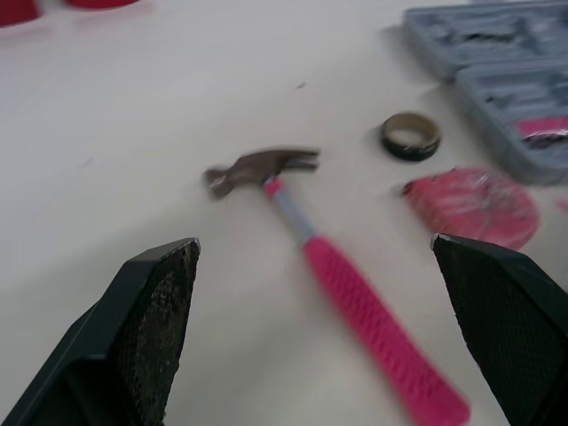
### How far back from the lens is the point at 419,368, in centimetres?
around 14.1 cm

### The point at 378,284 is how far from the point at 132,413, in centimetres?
around 13.6 cm

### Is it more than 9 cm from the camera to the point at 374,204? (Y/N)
Y

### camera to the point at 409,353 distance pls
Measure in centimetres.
around 14.5 cm

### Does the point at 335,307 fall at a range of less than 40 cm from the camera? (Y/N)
Y

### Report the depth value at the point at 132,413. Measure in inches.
around 2.4 in

